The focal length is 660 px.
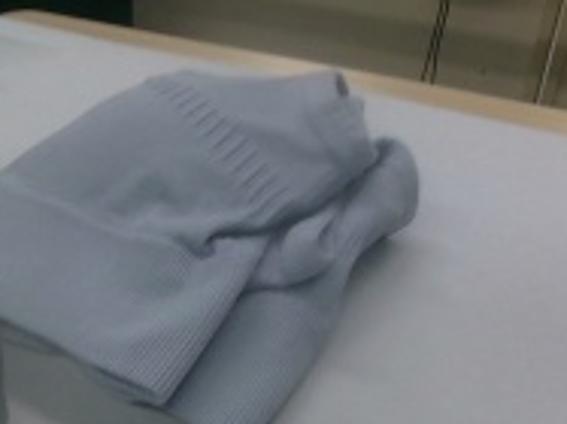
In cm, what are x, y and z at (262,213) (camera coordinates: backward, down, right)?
(-23.7, 0.1, -0.8)

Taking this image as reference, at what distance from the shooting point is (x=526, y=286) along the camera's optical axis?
0.889 feet

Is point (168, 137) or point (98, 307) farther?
point (168, 137)

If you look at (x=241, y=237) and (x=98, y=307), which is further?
(x=241, y=237)

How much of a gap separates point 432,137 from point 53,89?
25.0 centimetres

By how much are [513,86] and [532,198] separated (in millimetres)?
1208

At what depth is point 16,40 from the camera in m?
0.535

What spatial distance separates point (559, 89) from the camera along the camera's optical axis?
4.690 ft

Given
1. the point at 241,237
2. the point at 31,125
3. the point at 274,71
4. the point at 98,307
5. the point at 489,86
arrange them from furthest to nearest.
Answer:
the point at 489,86 > the point at 274,71 > the point at 31,125 > the point at 241,237 > the point at 98,307

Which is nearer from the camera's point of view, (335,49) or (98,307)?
(98,307)

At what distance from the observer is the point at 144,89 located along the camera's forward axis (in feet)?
0.926

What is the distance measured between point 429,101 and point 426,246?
0.776 feet

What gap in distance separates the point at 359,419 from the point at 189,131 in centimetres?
12.5

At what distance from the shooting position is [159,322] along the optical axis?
193 mm

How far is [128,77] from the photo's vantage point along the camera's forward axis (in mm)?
472

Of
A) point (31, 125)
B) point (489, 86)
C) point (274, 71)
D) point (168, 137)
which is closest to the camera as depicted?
point (168, 137)

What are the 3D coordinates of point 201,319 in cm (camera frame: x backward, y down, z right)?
(-19.3, 3.2, -2.4)

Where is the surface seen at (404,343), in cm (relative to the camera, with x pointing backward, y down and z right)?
(-23.7, 4.8, 4.4)

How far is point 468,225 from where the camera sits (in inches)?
12.22

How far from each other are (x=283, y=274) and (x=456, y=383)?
0.069 metres

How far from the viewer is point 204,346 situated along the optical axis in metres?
0.192

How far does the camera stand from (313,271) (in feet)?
0.719

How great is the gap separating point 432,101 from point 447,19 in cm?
101.6
